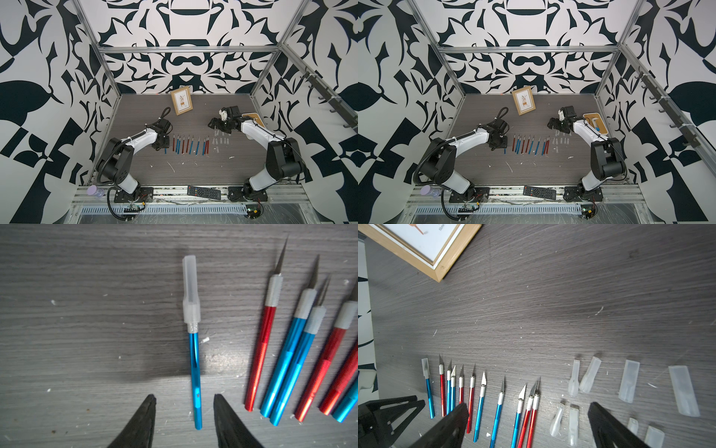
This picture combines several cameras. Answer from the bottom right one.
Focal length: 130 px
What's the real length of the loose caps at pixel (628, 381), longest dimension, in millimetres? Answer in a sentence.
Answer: The object referred to as the loose caps at pixel (628, 381) is roughly 41 millimetres long.
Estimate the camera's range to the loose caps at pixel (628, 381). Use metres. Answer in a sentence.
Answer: Along the camera's viewing axis, the loose caps at pixel (628, 381) is 0.133 metres out.
